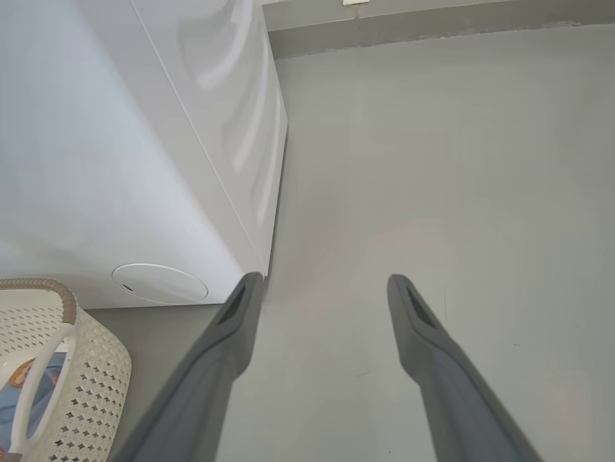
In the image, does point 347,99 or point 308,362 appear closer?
point 308,362

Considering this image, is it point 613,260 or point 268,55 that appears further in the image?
point 268,55

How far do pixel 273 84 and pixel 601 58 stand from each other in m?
0.670

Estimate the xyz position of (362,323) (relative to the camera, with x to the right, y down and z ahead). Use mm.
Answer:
(66, 110, 375)

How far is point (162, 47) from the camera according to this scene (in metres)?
0.215

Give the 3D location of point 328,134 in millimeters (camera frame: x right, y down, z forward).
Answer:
(42, -184, 600)

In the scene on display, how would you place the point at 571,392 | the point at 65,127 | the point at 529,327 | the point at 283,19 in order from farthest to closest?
the point at 283,19, the point at 529,327, the point at 571,392, the point at 65,127

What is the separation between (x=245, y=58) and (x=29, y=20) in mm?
269

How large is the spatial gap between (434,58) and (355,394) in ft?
2.332

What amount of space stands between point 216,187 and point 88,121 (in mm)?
116

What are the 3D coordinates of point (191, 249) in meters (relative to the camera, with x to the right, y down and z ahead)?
(-0.110, 0.018, 0.305)

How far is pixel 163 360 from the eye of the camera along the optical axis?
394mm

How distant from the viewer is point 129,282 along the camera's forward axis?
36.2 centimetres

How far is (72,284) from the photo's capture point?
0.374 m

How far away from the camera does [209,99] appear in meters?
0.284

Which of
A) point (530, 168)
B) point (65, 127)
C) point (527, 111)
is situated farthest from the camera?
point (527, 111)

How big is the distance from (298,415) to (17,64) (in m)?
0.360

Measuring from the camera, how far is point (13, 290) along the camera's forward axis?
0.343m

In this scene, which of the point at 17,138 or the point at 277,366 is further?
the point at 277,366

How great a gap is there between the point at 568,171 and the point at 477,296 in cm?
26.1

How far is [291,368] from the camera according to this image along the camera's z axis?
36.0 cm

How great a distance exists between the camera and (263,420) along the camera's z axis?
33.4 centimetres

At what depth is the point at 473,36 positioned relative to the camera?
725mm
